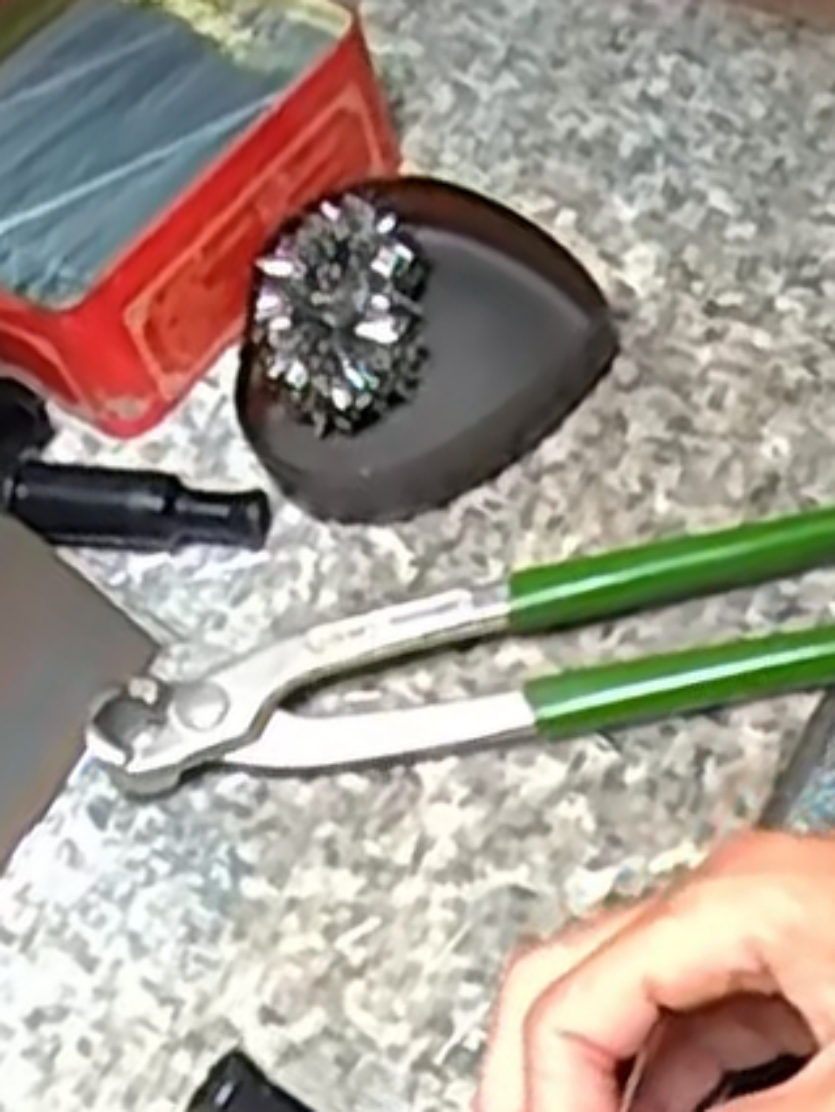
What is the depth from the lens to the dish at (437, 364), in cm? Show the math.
Opposite edges: (242, 349), (620, 349)
True span across the line of sight ~ 9.4 cm
Span in pixels = 620 - 242 = 378 px
Focal length ~ 1900 px
Depth = focal length * true span / span in pixels = 1900 * 9.4 / 378 = 47.2 cm
